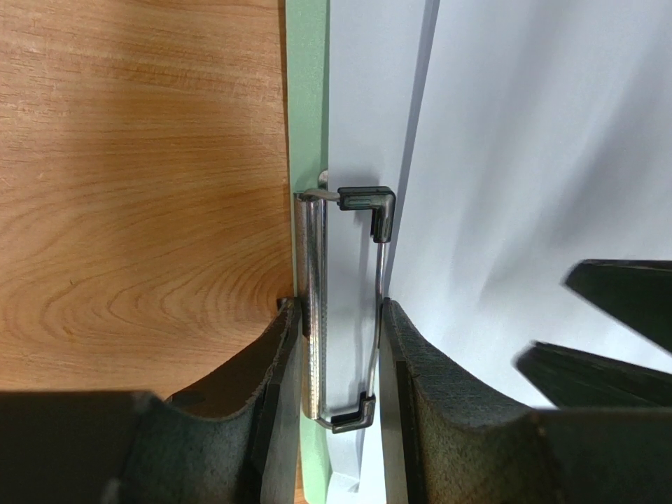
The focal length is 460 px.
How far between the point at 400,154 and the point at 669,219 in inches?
5.82

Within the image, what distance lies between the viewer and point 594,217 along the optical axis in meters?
0.18

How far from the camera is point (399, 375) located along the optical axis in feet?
0.29

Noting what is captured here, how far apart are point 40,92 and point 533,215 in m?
0.16

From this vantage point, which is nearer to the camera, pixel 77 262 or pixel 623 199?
pixel 77 262

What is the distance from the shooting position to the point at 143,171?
0.377 ft

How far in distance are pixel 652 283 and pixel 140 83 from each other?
0.16m

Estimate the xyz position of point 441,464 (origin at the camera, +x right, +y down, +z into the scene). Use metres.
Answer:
(0.013, 0.025, 0.054)

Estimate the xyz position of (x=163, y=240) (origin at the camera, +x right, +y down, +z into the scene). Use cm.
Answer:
(-4.7, -0.3, 12.5)

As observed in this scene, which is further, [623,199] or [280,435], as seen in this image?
[623,199]

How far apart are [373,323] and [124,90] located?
0.10 metres

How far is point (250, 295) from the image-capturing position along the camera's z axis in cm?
14.4

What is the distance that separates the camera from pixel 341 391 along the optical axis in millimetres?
168

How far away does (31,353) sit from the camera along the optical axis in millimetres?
126

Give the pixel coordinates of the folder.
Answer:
(367, 103)

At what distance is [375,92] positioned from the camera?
126 millimetres

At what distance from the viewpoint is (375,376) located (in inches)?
6.84
